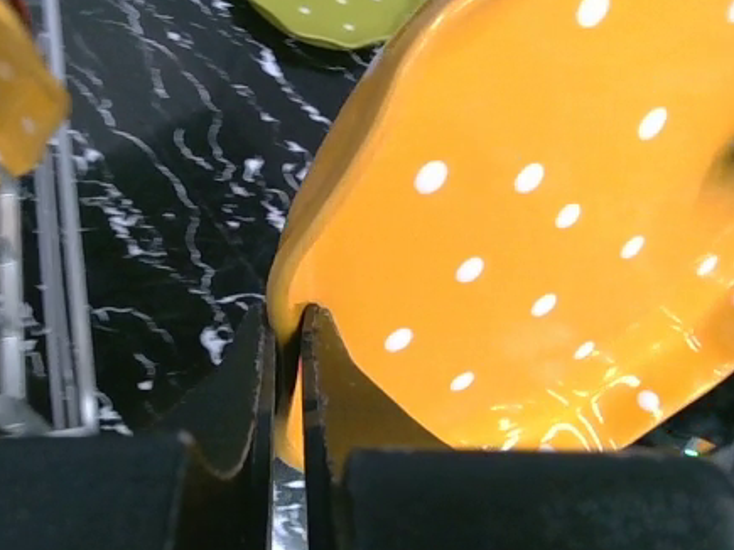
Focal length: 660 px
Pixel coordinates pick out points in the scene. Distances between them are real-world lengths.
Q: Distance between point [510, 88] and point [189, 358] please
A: Approx. 37.4 centimeters
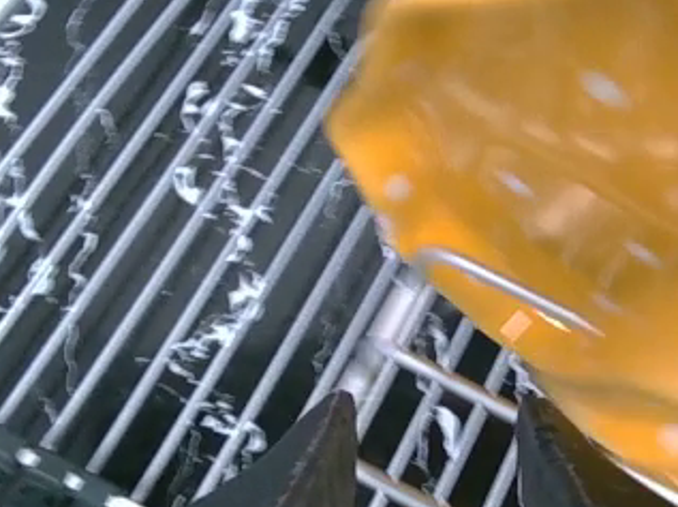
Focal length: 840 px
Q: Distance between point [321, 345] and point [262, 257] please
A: Approx. 5.9 centimeters
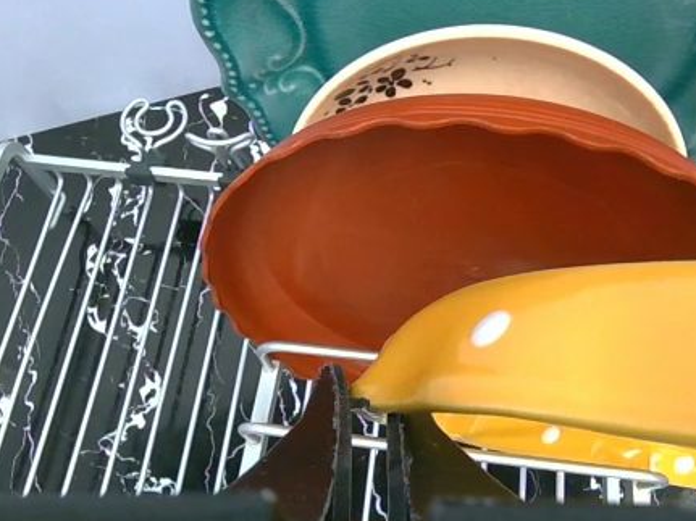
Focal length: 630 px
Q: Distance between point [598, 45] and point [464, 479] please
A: Approx. 18.2 centimeters
